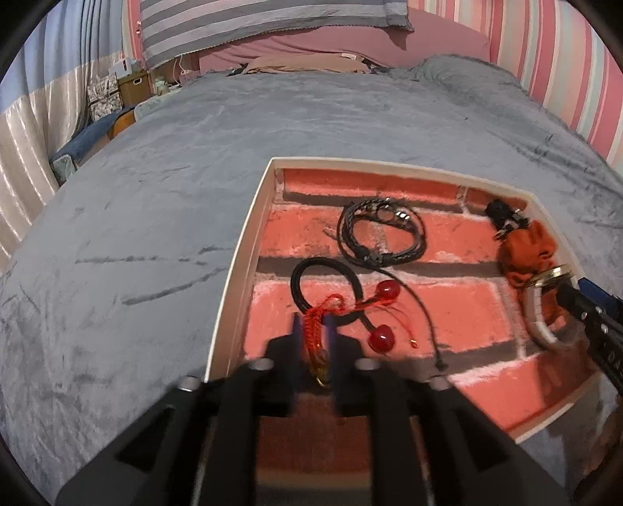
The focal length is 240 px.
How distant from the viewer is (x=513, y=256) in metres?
0.152

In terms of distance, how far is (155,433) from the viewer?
41 mm

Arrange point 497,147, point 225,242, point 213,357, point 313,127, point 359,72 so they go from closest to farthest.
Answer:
point 213,357
point 225,242
point 313,127
point 497,147
point 359,72

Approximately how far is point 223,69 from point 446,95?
4.215 ft

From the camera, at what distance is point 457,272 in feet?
0.560

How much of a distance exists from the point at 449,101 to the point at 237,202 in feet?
2.947

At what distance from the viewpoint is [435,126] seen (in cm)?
41.4

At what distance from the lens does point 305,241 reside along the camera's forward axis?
189mm

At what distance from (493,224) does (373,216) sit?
15.0 centimetres

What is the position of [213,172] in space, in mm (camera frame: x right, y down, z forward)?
(-123, -103, 267)

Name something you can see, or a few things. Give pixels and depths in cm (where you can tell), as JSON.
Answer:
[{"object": "grey blanket", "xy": [156, 217], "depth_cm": 21.4}, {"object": "red knotted charm", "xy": [315, 331], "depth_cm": 12.7}, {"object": "black braided bracelet", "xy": [379, 233]}, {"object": "shallow white tray", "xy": [249, 241], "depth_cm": 15.7}]

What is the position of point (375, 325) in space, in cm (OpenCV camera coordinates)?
(4.0, 4.4, 14.3)

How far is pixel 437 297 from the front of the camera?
0.156 metres

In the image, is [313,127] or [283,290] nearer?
[283,290]

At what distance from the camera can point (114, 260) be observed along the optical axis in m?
0.176

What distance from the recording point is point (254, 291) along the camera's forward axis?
0.158 metres

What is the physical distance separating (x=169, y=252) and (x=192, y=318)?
7.3 centimetres

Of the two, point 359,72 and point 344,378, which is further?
point 359,72
